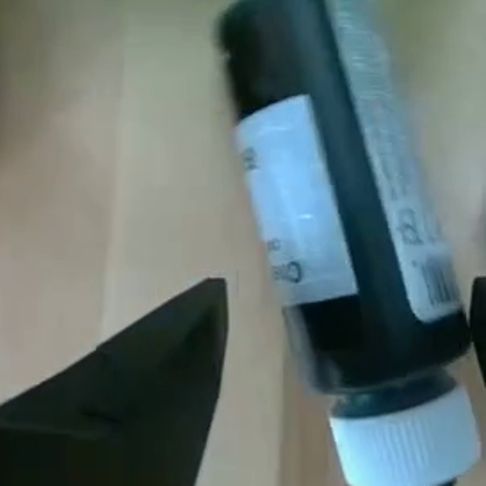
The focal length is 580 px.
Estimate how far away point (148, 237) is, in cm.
13.8
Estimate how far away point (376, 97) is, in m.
0.105
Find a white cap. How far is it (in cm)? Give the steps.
Location: (406, 442)
Endpoints: (341, 462), (476, 430)
Span in the image = √((476 - 341)² + (462 - 430)²) = 139 px
Real span ≈ 2.4 cm
Depth = focal length × real span / span in the image = 580 × 2.4 / 139 = 10.0 cm
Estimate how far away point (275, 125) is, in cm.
10.3
